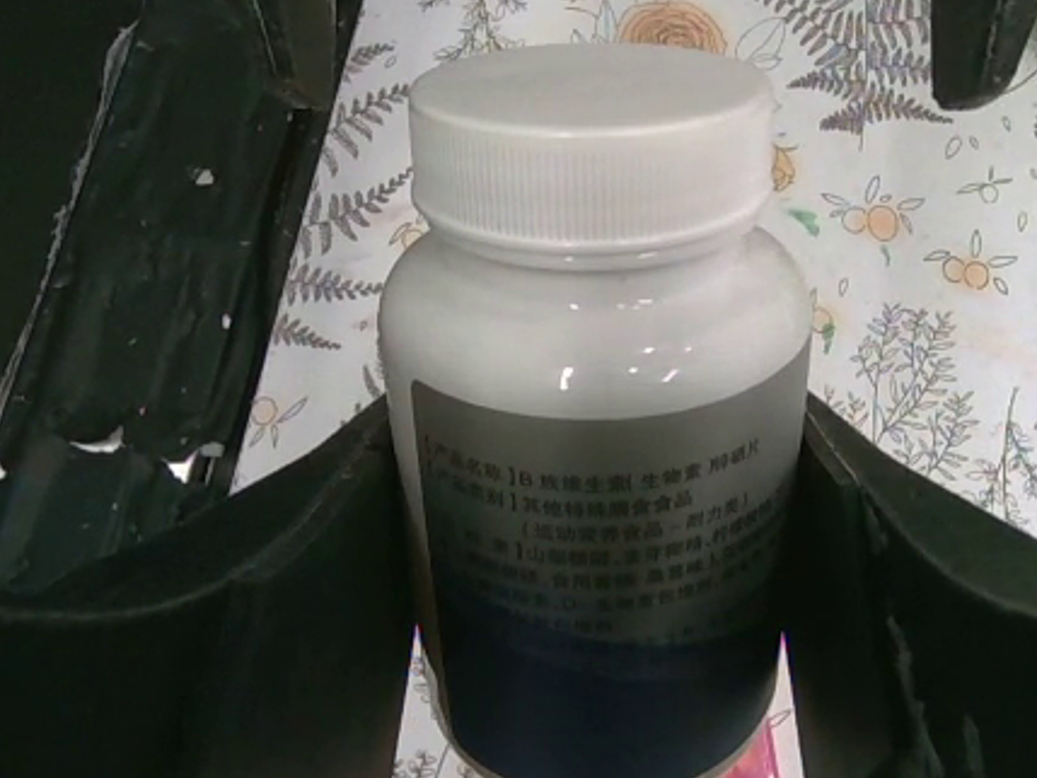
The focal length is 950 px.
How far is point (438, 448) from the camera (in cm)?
10.1
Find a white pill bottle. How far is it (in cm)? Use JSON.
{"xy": [598, 324], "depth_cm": 9.3}
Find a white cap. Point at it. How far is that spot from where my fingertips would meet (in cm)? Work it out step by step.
Where the fingertips would meet: at (603, 403), depth: about 14.9 cm
White cap: at (549, 148), depth: about 8.8 cm
Forward = object depth - fingertip depth = 8.8 - 14.9 = -6.1 cm
Right of the fingertips: about -0.4 cm
Down from the fingertips: about -3.1 cm
Total distance = sqrt(forward^2 + right^2 + down^2) = sqrt((-6.1)^2 + (-0.4)^2 + (-3.1)^2) = 6.9 cm
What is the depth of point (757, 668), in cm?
11.6
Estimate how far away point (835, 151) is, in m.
0.338
